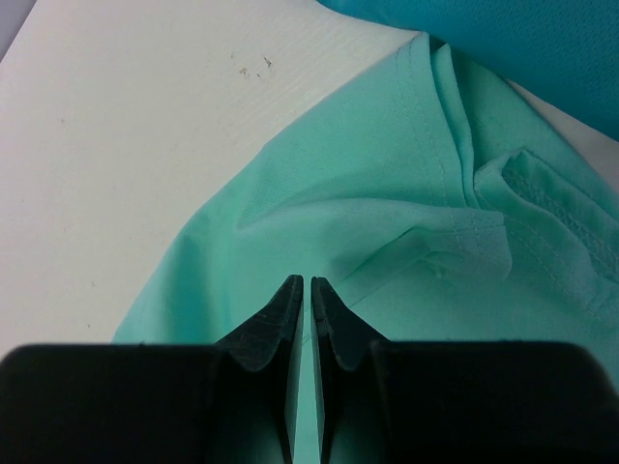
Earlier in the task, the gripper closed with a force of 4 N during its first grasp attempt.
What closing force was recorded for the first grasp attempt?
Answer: 4 N
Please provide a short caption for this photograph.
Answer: A black gripper is positioned above a crumpled mint-green cloth on a pale surface.
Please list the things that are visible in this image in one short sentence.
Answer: The image shows a mint-green cloth, a pale surface, a darker teal object at the upper right and two black gripper fingers.
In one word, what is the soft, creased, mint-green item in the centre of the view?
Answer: Cloth
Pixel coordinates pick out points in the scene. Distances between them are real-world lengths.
How far is pixel x=120, y=206 to pixel x=170, y=179? Tell me briefly.
Answer: Roughly 5.7 cm in a straight line.
